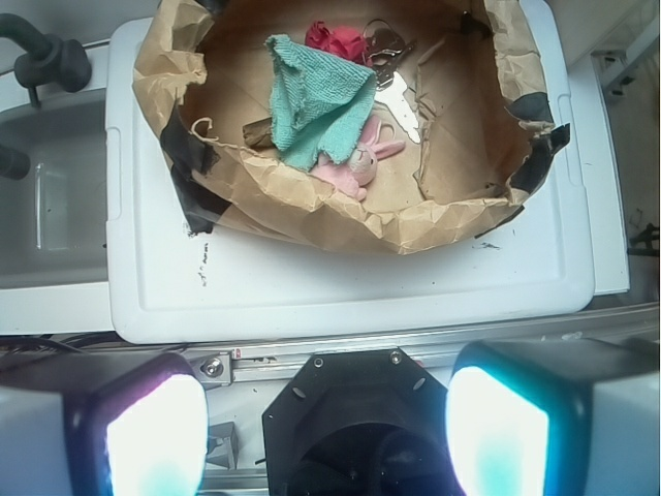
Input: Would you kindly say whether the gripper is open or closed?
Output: The gripper is open, with a wide gap between its two fingers.
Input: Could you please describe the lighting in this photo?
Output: Bright overall, with overexposed glowing areas near the bottom corners.
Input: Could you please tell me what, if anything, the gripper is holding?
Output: The gripper is not holding anything.
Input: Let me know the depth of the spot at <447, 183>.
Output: About 11.1 inches.
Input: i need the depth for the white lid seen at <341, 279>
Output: About 11.2 inches.
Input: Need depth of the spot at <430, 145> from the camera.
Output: About 11.2 inches.
